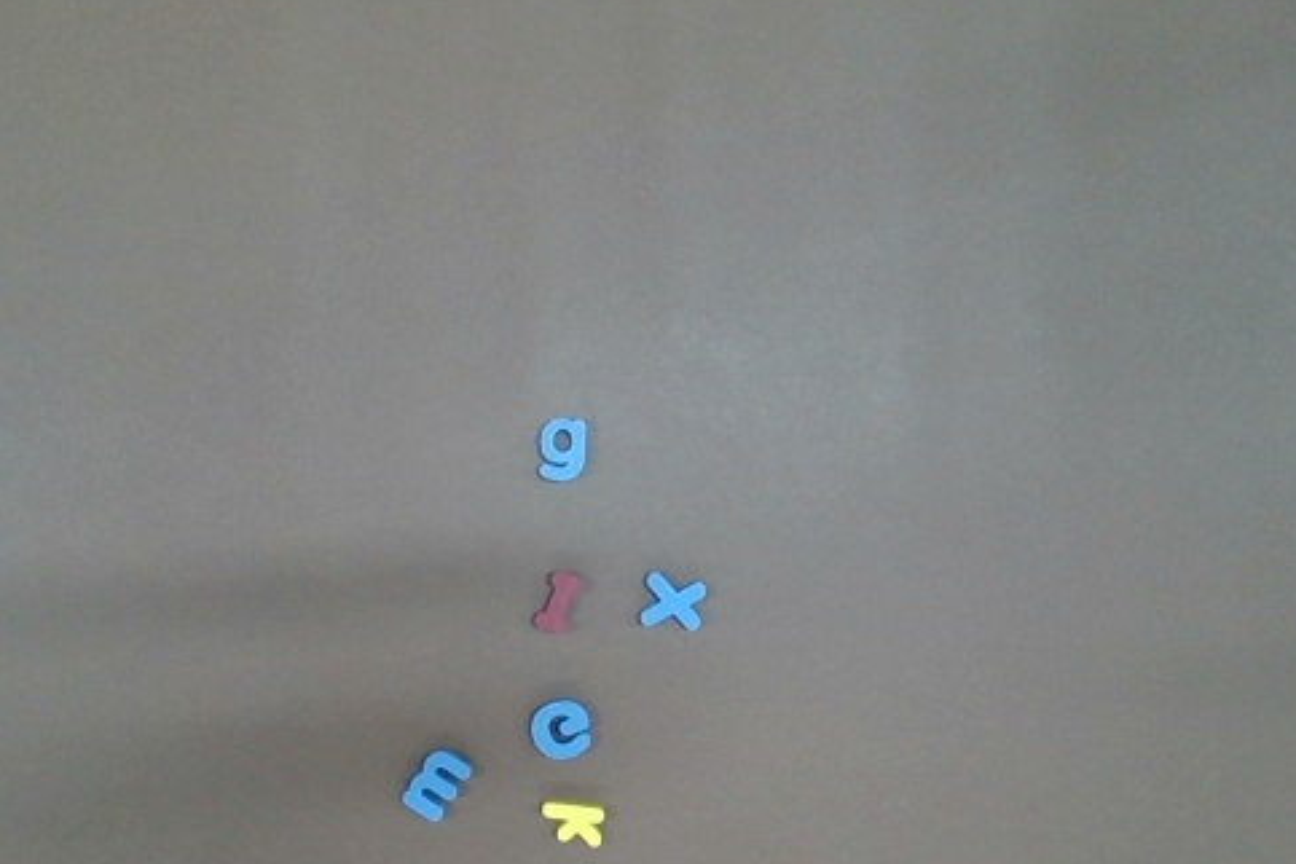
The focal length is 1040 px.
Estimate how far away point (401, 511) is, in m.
0.55
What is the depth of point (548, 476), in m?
0.55
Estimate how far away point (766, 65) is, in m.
0.53
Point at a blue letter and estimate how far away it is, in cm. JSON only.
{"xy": [444, 768], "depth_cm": 55.7}
